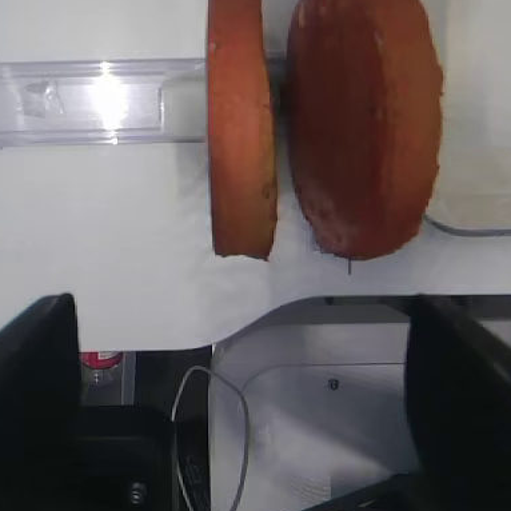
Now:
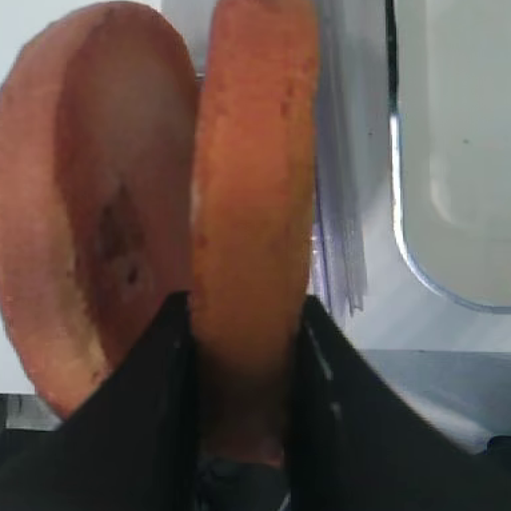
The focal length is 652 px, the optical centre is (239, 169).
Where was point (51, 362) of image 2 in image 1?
[239, 171]
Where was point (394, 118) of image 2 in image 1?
hidden
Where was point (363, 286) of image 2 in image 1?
hidden
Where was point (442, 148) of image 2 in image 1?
hidden
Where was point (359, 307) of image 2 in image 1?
hidden
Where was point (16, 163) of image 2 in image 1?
[234, 32]
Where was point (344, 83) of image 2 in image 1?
hidden
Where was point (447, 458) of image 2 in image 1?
on the gripper
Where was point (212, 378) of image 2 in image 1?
moved
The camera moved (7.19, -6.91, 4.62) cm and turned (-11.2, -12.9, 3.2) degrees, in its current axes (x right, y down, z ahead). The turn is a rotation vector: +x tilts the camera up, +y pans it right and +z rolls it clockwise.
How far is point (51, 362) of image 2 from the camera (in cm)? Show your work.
Same point in image 1: (239, 171)
Lens distortion: small
With the camera's turn undone = (239, 171) rotated by (11.2, 12.9, -3.2) degrees = (387, 36)
Parallax in x = 387 − 51 = 336 px
Pixels from centre = 387 − 239 = 148 px
Depth = (focal length × move right − pixels from centre × move ahead) / parallax = (652 × 7.19 − 148 × 4.62) / 336 = (4687.88 − 683.76) / 336 = 4004.12 / 336 = 11.9 cm
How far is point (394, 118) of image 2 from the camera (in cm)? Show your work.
Same point in image 1: hidden, so can't triangulate
Depth ≈ 17.1 cm
